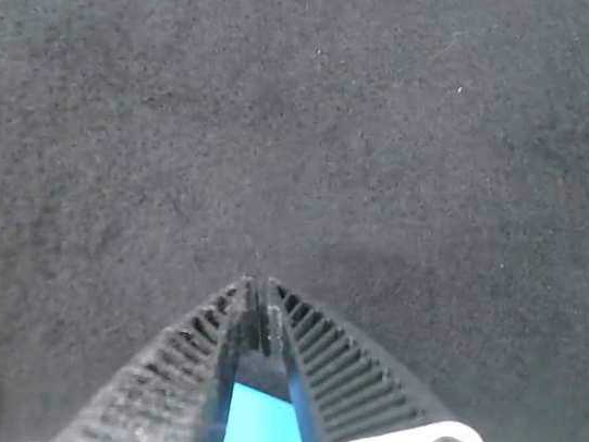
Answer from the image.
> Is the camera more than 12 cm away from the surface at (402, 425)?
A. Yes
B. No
B. No
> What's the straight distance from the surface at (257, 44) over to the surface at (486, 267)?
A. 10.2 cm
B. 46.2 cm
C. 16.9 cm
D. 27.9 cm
A. 10.2 cm
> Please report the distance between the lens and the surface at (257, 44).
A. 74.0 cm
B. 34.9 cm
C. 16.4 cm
C. 16.4 cm
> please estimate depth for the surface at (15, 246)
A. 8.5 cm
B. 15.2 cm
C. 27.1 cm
B. 15.2 cm
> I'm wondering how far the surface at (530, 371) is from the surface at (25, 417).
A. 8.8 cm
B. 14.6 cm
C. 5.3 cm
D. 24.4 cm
B. 14.6 cm
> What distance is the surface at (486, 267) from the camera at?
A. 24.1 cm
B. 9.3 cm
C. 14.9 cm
C. 14.9 cm
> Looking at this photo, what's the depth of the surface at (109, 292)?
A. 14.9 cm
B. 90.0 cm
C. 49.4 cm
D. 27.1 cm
A. 14.9 cm
